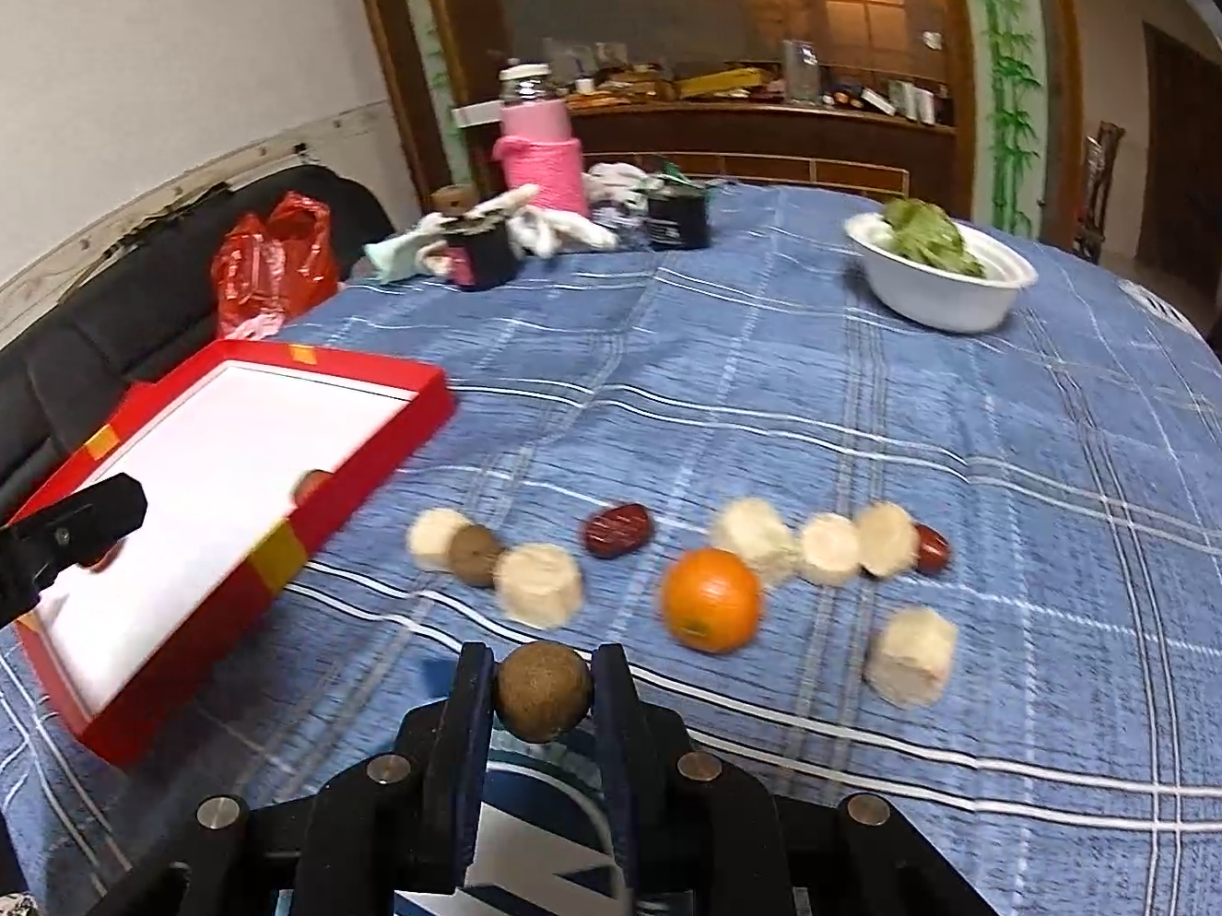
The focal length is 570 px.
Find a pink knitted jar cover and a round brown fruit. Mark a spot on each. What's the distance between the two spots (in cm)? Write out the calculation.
Pink knitted jar cover: at (539, 160), depth ≈ 47.9 cm
Round brown fruit: at (542, 692), depth ≈ 11.2 cm
Offset in the image plane ≈ 38.2 cm
Depth offset = 47.9 - 11.2 = 36.7 cm
Distance = sqrt(offset in the image plane^2 + depth offset^2) = sqrt(38.2^2 + 36.7^2) = 53.0 cm
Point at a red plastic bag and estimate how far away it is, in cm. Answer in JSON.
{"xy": [273, 263], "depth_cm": 86.0}
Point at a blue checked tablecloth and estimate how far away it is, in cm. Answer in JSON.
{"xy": [799, 395], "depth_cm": 27.2}
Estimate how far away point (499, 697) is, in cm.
11.5
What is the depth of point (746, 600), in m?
0.166
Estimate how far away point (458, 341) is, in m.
0.380
